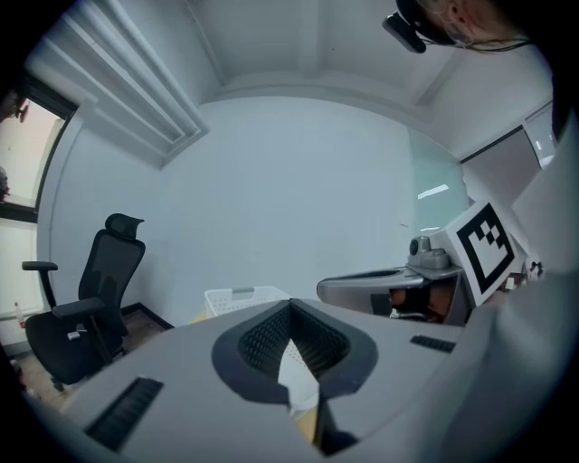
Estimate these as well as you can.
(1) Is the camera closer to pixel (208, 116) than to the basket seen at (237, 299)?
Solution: no
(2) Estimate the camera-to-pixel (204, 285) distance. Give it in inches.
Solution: 36.6 in
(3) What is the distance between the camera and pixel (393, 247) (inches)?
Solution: 34.6 in
